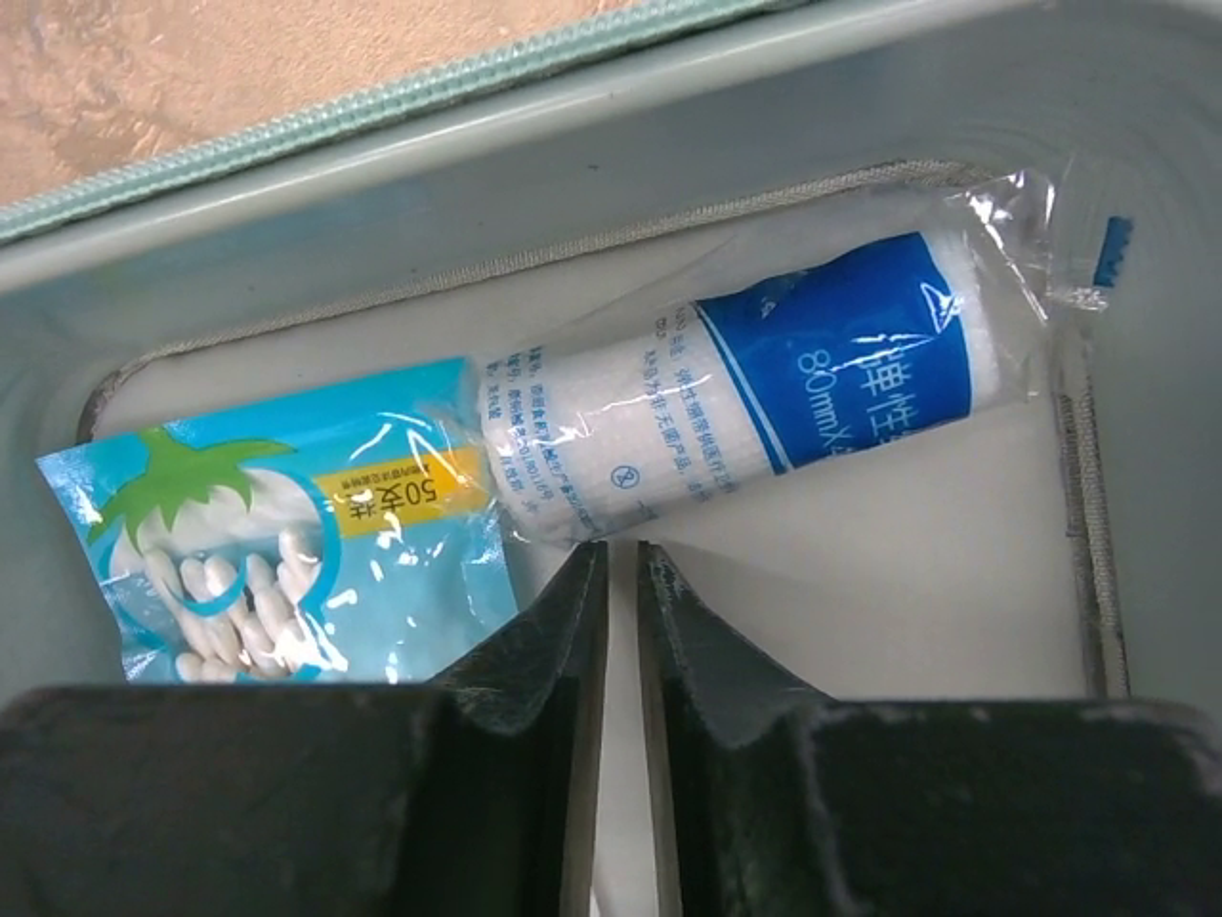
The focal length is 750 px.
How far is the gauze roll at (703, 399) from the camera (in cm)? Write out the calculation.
Real span: about 8.1 cm
Endpoints: (491, 465), (983, 313)
Apparent span = sqrt((983 - 491)^2 + (465 - 313)^2) = 515 px
Distance = focal length * real span / apparent span = 750 * 8.1 / 515 = 11.8 cm
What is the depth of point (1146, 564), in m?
0.127
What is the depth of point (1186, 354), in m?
0.104
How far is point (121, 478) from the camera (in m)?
0.157
